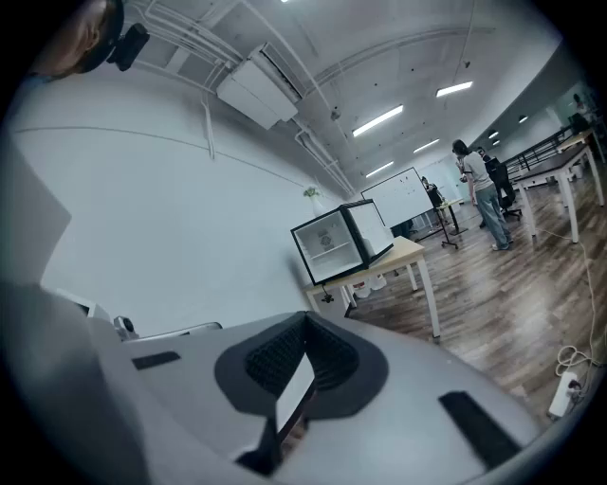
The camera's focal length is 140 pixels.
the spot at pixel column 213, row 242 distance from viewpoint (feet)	2.6
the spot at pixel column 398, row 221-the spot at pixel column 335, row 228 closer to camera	spot at pixel column 335, row 228
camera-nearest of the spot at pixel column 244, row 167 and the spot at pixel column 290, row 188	spot at pixel column 244, row 167
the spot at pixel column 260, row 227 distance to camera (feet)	3.9
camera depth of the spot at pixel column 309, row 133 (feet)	7.1
